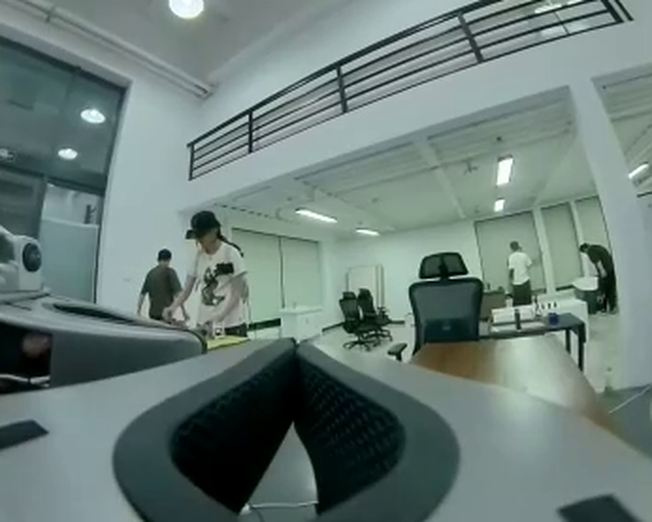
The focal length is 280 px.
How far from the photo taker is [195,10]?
2748 mm

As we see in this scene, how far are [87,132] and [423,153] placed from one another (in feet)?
16.103

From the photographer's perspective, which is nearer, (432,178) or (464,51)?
(464,51)

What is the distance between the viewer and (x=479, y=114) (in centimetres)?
211.4

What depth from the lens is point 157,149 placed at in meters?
3.999

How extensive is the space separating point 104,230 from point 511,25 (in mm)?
5618

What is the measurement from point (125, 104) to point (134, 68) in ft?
2.332

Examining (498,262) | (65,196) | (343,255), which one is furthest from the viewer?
(343,255)

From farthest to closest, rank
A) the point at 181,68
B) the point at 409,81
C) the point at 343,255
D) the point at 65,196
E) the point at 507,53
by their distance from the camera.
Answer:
the point at 343,255 > the point at 181,68 > the point at 65,196 > the point at 409,81 > the point at 507,53

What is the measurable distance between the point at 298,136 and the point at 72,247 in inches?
139.72

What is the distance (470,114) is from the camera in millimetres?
2099

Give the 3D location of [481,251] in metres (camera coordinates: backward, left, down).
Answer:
(-6.246, -3.580, -0.122)

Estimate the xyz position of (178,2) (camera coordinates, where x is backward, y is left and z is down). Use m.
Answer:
(-2.571, 2.002, -3.467)

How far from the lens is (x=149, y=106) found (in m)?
3.812

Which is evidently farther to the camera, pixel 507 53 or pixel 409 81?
pixel 409 81

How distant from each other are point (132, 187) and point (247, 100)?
2284 mm

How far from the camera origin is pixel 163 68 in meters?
3.700

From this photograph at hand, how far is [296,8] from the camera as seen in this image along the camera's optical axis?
3.101 meters

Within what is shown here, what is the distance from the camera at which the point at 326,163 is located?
2949 millimetres

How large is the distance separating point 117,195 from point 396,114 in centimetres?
398.8

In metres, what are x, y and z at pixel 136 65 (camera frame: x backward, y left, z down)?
(-3.475, 3.231, -3.239)

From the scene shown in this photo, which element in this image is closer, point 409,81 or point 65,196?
point 409,81

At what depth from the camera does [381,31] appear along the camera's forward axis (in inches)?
107.20
